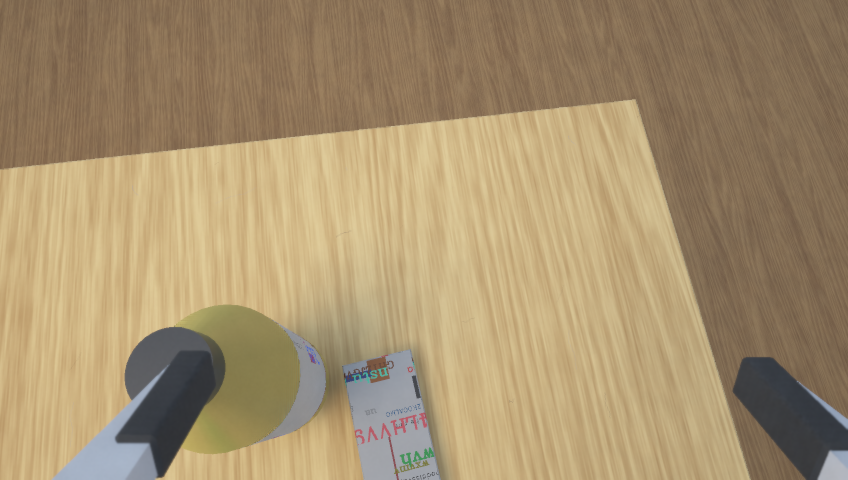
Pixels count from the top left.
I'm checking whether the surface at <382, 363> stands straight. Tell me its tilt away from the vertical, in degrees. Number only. 89
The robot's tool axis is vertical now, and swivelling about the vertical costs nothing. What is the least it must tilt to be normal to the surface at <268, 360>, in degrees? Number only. 61
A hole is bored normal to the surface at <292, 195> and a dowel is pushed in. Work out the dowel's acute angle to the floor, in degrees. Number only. 90
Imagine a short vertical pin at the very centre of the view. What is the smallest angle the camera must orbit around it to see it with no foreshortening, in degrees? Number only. 73
